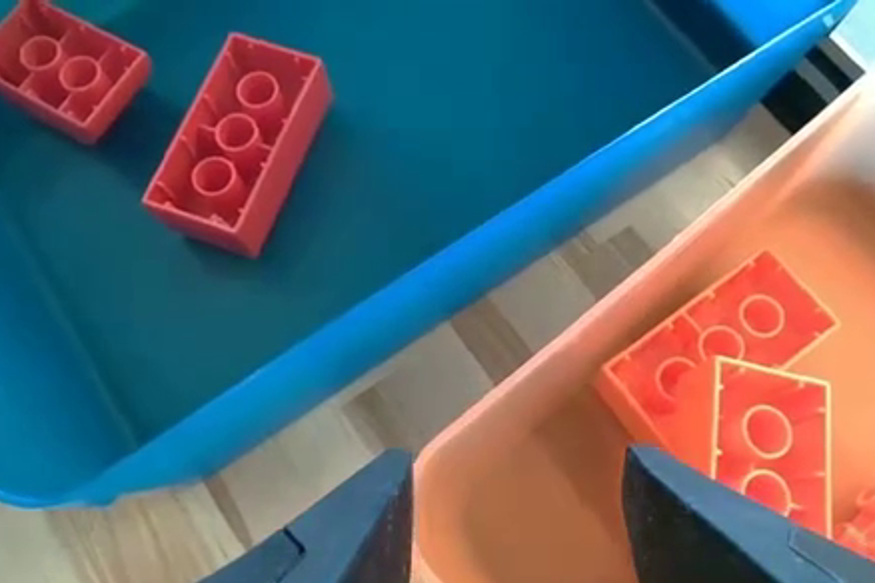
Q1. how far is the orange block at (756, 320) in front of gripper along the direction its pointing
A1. 8.8 cm

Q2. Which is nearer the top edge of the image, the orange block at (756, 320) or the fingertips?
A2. the orange block at (756, 320)

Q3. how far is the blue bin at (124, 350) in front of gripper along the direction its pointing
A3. 10.1 cm

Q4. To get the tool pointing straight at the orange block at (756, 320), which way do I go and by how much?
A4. 7.6 cm right / 0.0 cm up

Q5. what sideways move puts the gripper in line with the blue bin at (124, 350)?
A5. 12.0 cm left

